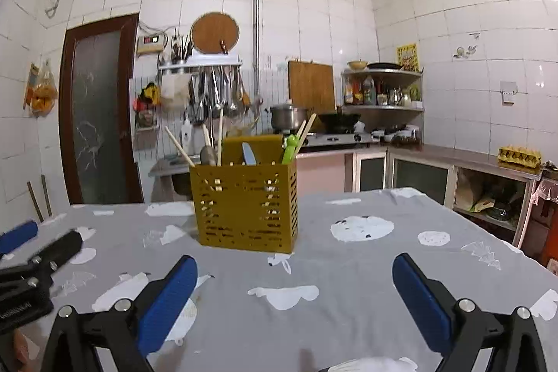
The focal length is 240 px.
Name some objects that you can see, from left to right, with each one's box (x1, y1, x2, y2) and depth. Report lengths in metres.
- yellow utensil basket: [190, 136, 298, 253], 0.331 m
- round wooden cutting board: [190, 12, 239, 54], 1.384 m
- metal spoon: [200, 145, 217, 166], 0.374 m
- steel cooking pot: [270, 104, 307, 132], 1.440 m
- green utensil: [282, 135, 299, 164], 0.354 m
- rectangular wooden cutting board: [288, 61, 336, 114], 1.850 m
- gas stove: [301, 133, 379, 151], 1.406 m

